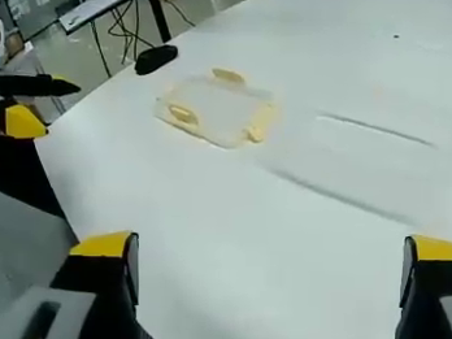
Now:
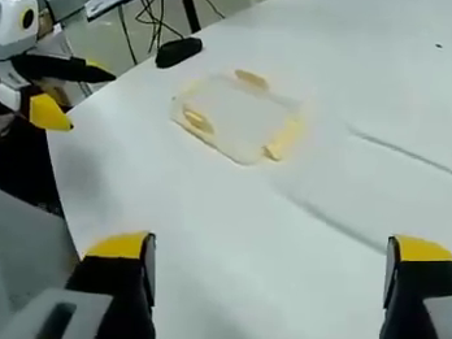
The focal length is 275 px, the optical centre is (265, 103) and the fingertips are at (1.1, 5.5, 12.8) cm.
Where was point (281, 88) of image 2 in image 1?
[256, 82]
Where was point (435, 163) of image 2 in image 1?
[407, 135]
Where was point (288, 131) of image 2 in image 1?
[267, 117]
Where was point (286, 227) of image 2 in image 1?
[272, 196]
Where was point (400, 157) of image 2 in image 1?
[371, 132]
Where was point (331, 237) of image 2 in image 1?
[313, 200]
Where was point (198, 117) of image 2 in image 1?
[184, 111]
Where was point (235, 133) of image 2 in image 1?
[218, 122]
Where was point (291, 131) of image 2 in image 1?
[269, 117]
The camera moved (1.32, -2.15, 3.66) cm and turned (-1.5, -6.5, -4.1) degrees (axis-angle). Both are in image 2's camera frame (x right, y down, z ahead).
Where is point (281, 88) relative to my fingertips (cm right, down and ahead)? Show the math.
In image 1: (256, 82)
Lens distortion: small
With the camera's turn undone = (256, 82) rotated by (1.5, 6.5, 4.1) degrees = (289, 75)
Shift in y = 75 - 88 = -13 px
Pixels from centre = 75 - 103 = -28 px
Depth = (focal length * move down - pixels from centre * move ahead) / shift = (275 * (-2.15) - (-28) * 3.66) / (-13) = (-591.25 - (-102.48)) / (-13) = -488.77 / (-13) = 37.6 cm
Right of the camera = (x - centre x) * depth / focal length = (281 - 265) * 37.6 / 275 = 2.2 cm
Down from the camera = (y - centre y) * depth / focal length = (88 - 103) * 37.6 / 275 = -2.1 cm
Offset = (right, down, depth) - fingertips = (2.2, -2.1, 37.6) - (1.1, 5.5, 12.8) = (1.1, -7.6, 24.8) cm
Would closing now pinch that exact spot? no
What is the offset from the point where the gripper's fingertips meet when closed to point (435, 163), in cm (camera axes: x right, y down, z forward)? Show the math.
In image 1: (407, 135)
Lens distortion: too large to triangulate
Estimated depth ~ 23.7 cm
Right of the camera ~ 17.4 cm
Down from the camera ~ 6.1 cm
Offset = (right, down, depth) - fingertips = (17.4, 6.1, 23.7) - (1.1, 5.5, 12.8) = (16.3, 0.6, 10.9) cm
Would closing now pinch that exact spot? no
